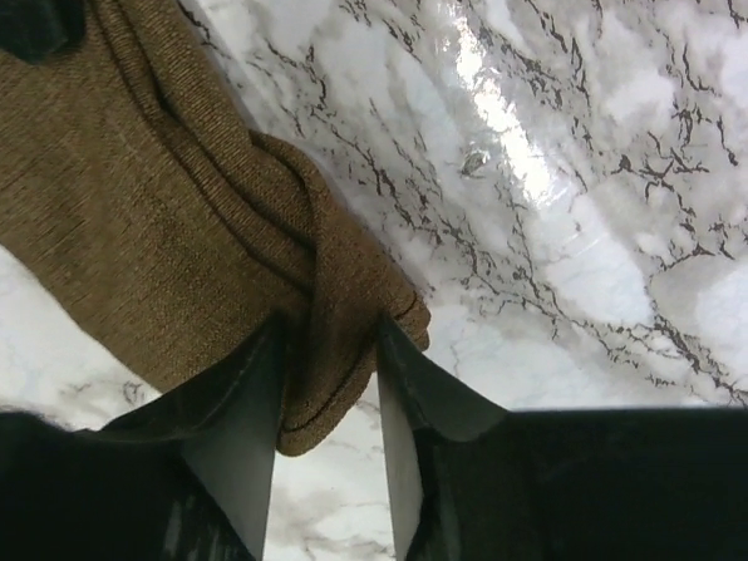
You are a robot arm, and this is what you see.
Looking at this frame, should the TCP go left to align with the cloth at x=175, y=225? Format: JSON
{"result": true}
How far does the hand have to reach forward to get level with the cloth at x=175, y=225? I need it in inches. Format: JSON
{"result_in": 0.5}
